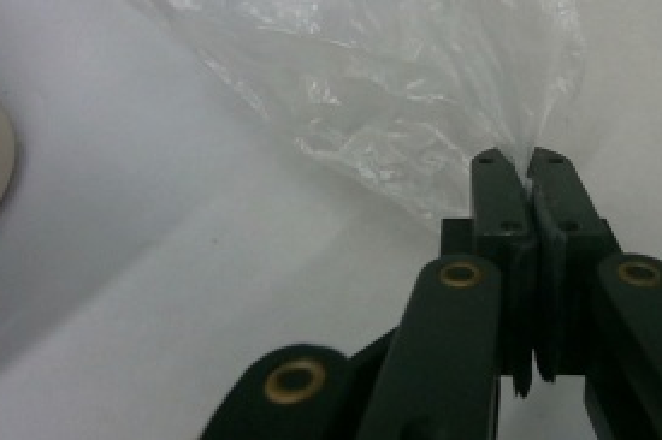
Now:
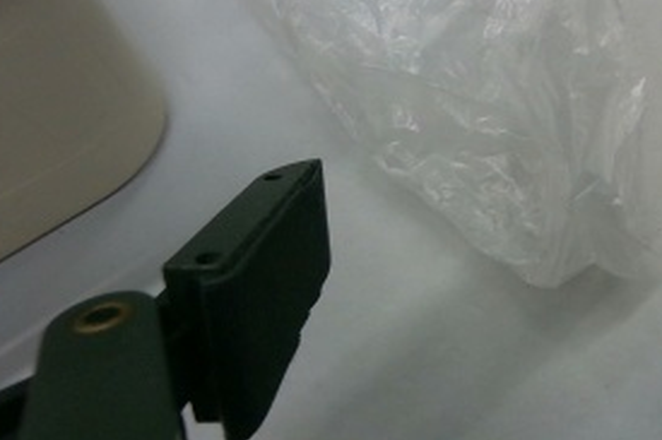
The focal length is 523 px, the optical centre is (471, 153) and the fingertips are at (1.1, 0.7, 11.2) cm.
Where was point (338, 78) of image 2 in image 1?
[232, 49]
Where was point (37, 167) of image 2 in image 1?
out of view
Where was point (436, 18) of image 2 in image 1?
out of view
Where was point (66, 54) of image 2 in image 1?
out of view
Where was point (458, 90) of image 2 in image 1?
[372, 47]
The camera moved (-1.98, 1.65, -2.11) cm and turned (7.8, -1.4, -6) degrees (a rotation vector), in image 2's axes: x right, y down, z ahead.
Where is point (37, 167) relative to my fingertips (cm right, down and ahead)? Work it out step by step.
Match in image 1: out of view, so can't triangulate
Depth by eye ~ 12.7 cm
Right of the camera ~ -10.7 cm
Down from the camera ~ 0.3 cm
From the fingertips = (right, down, depth) - fingertips = (-10.7, 0.3, 12.7) - (1.1, 0.7, 11.2) = (-11.8, -0.4, 1.5) cm
Between the fingers? no
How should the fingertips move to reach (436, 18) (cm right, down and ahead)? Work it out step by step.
Match in image 1: out of view, so can't triangulate
Depth by eye ~ 19.0 cm
Right of the camera = (x - centre x) * depth / focal length = (436 - 471) * 19.0 / 523 = -1.3 cm
Down from the camera = (y - centre y) * depth / focal length = (18 - 153) * 19.0 / 523 = -4.9 cm
From the fingertips = (right, down, depth) - fingertips = (-1.3, -4.9, 19.0) - (1.1, 0.7, 11.2) = (-2.4, -5.6, 7.8) cm
Between the fingers? no
